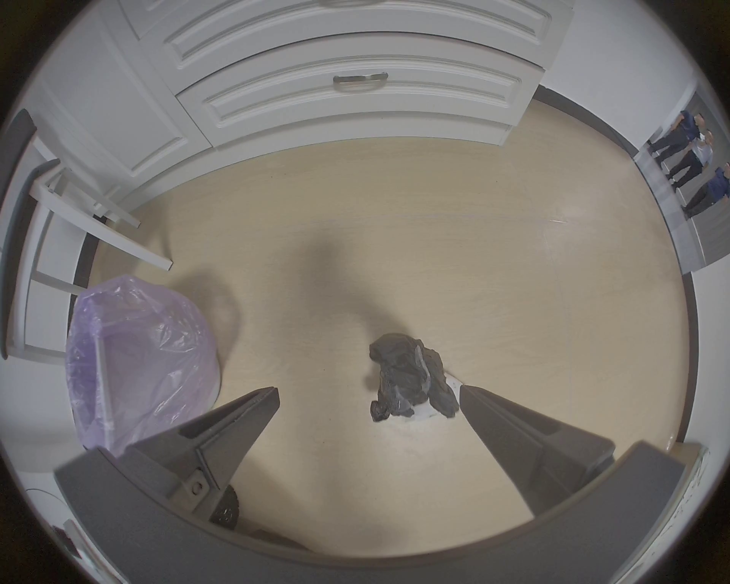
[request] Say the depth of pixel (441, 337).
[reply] It's roughly 314mm from the lens.
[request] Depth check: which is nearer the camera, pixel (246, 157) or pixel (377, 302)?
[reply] Pixel (377, 302) is closer to the camera.
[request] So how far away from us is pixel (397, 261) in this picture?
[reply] Its depth is about 350mm.
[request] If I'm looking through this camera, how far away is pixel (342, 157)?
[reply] It's about 422mm away.
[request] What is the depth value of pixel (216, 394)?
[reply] It's about 297mm away.
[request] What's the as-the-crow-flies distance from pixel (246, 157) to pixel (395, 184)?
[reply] Best guess: 429mm.
